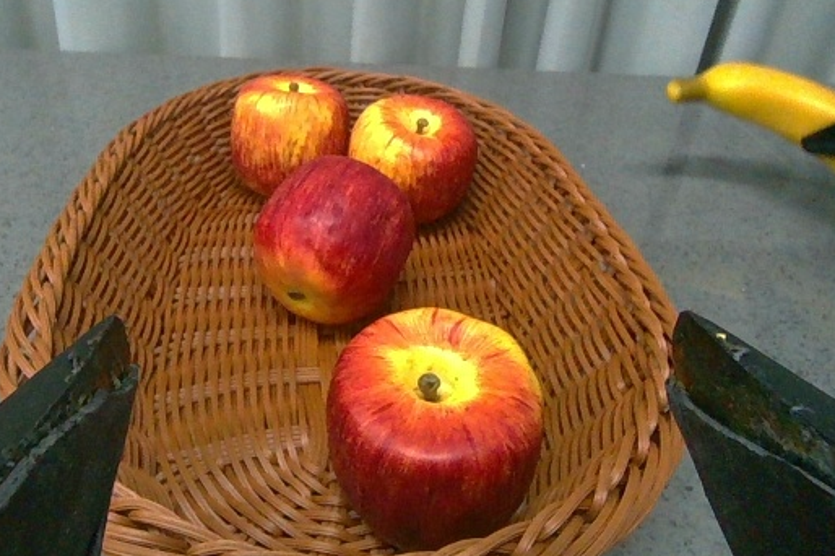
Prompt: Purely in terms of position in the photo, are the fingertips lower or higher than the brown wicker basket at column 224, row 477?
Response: In the photo, the fingertips appear higher than the brown wicker basket at column 224, row 477.

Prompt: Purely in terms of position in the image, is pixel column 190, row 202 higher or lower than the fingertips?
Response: Pixel column 190, row 202 is higher in the image.

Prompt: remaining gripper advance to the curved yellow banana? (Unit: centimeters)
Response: Roughly 27 centimeters ahead of the tips.

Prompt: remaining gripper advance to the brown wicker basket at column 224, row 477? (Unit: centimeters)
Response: Roughly 7 centimeters ahead of the tips.

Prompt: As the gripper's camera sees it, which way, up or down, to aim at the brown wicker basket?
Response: It's down.

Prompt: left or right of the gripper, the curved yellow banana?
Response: The curved yellow banana? right.

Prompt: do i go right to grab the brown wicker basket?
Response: No.

